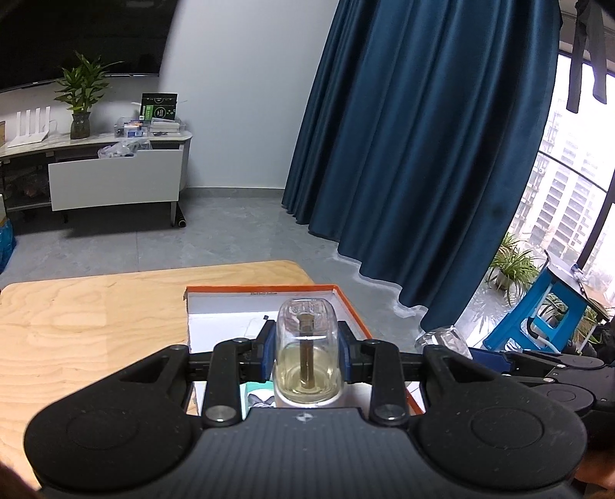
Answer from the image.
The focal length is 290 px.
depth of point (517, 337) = 37.0 in
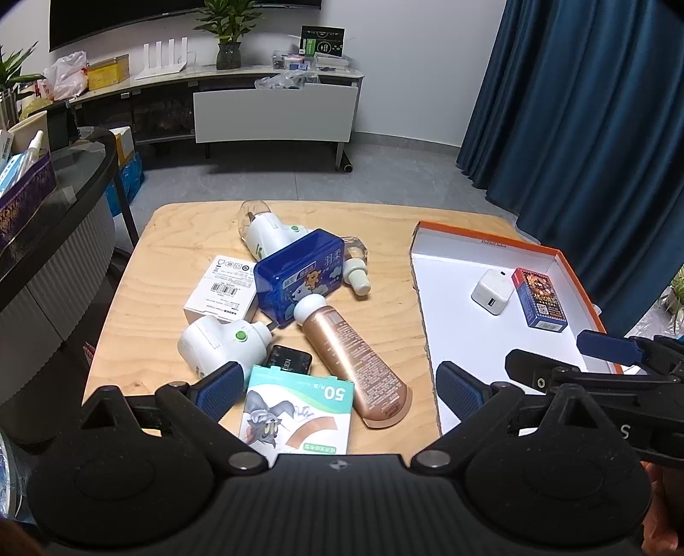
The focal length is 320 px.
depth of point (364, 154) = 60.9 in
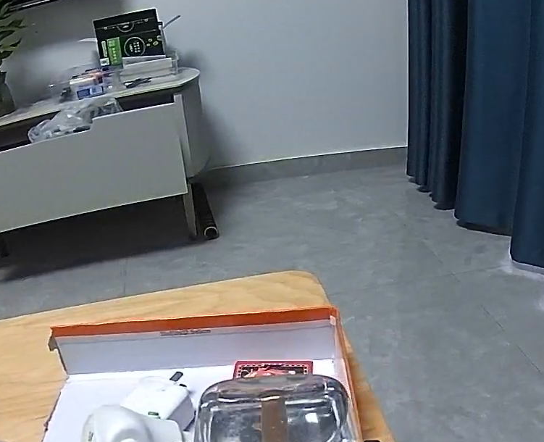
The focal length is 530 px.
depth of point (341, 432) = 4.8 in
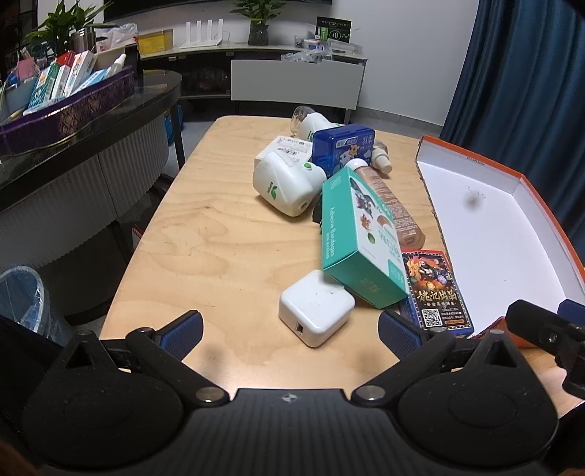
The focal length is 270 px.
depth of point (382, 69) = 54.3 in
